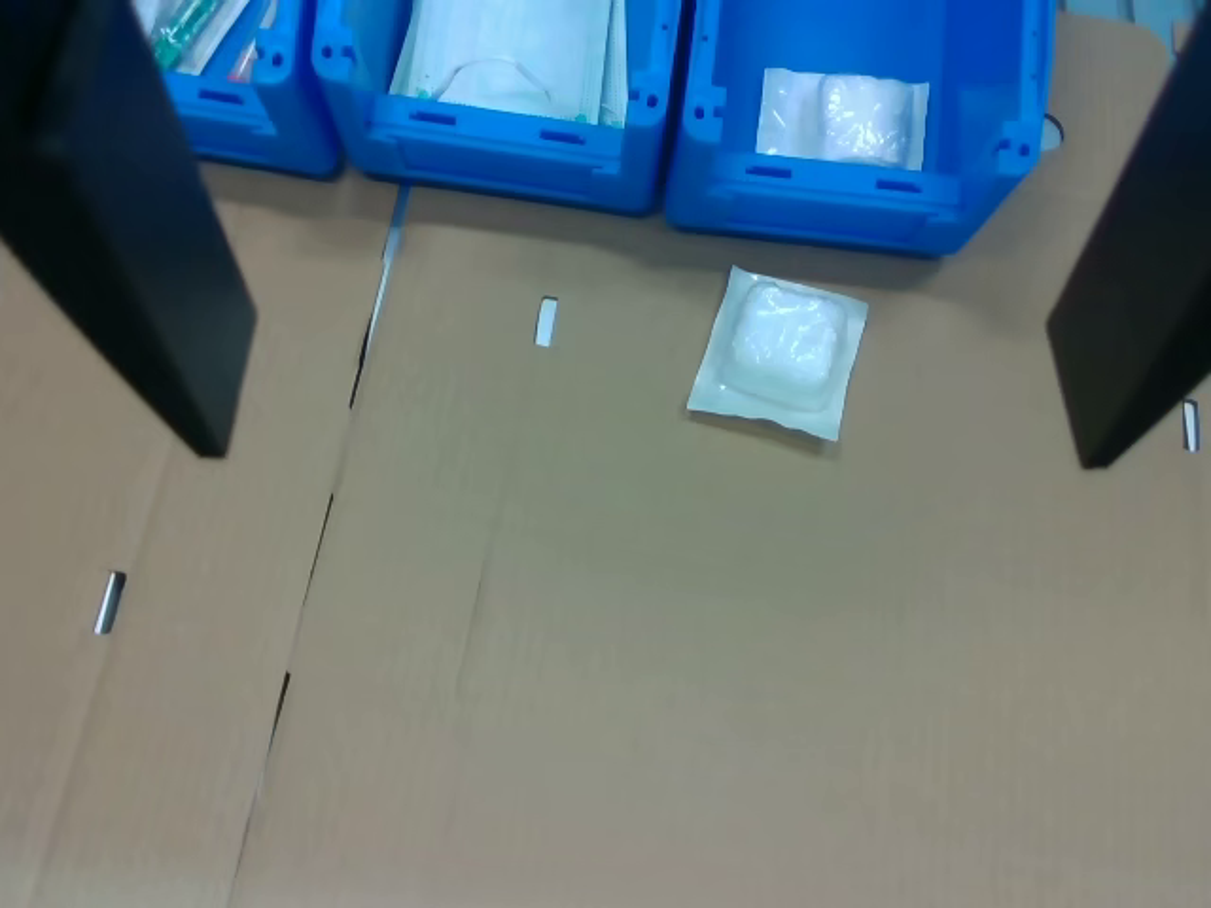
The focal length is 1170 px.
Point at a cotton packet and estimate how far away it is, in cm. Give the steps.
Pixel: (780, 358)
Edges: (711, 338), (850, 371)
Span in the image = sqrt((850 - 711)^2 + (371 - 338)^2) = 143 px
Physical span ≈ 6.8 cm
Depth = focal length * physical span / span in the image = 1170 * 6.8 / 143 = 55.6 cm
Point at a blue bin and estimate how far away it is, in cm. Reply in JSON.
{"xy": [981, 52], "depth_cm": 55.4}
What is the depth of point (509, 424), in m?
0.551
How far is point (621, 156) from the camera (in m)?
0.523
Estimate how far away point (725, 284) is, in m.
0.585
